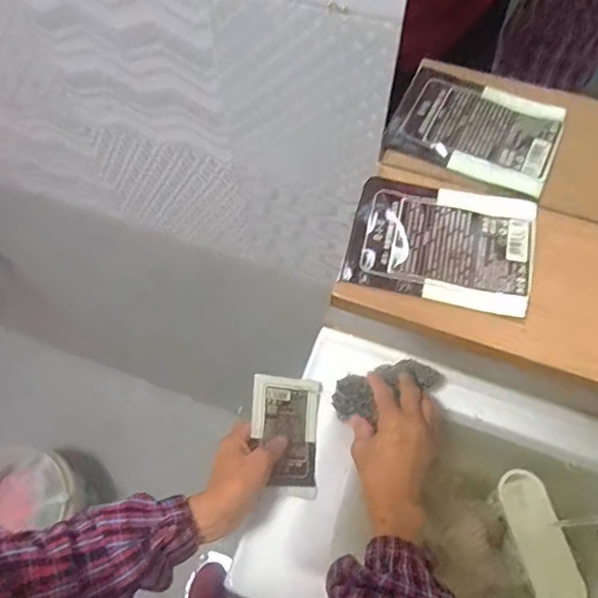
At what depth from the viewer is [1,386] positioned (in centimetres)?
143.2

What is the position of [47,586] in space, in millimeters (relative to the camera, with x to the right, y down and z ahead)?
(-183, 209, 364)

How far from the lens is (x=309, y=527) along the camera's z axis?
0.55 meters

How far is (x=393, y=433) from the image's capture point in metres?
0.48

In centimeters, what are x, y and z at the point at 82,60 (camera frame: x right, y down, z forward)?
(-16.3, -17.9, 37.7)

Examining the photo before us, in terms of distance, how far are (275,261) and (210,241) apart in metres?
0.08

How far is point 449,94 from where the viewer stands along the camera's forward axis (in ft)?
1.16

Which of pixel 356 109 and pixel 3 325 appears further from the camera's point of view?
pixel 3 325

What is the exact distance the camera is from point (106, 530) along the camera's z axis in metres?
0.40

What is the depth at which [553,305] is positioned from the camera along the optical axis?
0.28m

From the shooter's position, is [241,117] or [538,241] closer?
[538,241]

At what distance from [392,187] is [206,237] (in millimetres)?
275

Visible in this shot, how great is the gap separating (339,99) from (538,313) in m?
0.18

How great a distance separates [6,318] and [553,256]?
151.3 centimetres

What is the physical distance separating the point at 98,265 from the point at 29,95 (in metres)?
1.05

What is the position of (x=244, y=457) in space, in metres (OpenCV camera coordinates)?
(-0.055, 0.159, 0.505)

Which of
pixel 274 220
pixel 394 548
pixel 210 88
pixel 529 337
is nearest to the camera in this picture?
pixel 529 337

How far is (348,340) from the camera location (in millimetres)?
619

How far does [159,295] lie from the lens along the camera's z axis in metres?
1.50

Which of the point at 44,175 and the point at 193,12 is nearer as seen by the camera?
the point at 193,12

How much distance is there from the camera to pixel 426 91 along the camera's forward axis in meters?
0.35

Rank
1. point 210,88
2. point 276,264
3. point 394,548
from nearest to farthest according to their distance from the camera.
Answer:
point 210,88
point 394,548
point 276,264

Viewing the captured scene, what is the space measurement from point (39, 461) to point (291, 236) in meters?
0.98
